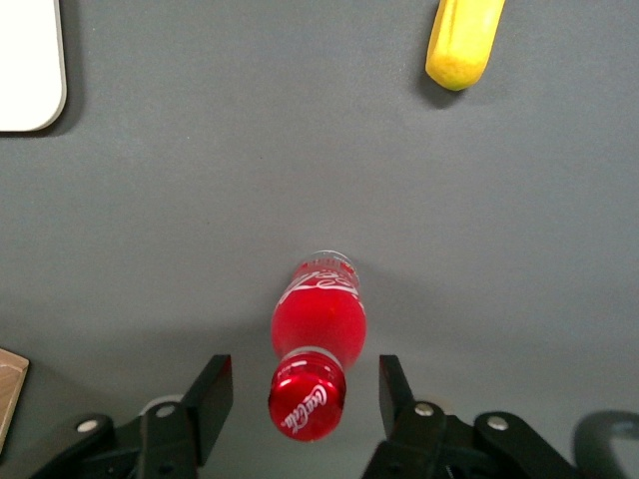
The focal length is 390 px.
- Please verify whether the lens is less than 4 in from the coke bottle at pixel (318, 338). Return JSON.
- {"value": false}
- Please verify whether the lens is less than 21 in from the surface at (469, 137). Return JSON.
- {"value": true}
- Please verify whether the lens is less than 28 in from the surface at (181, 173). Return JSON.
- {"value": true}
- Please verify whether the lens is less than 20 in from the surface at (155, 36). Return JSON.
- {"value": true}
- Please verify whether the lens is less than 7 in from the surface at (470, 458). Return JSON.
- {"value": true}
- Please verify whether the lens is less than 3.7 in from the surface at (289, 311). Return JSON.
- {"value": false}
